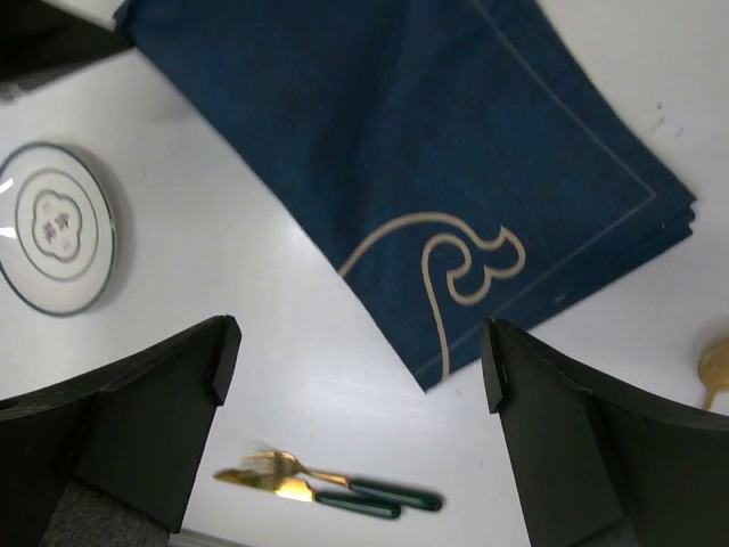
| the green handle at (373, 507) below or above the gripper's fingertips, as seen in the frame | below |
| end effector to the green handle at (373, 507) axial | 1 centimetre |
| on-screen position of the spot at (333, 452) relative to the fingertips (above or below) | below |
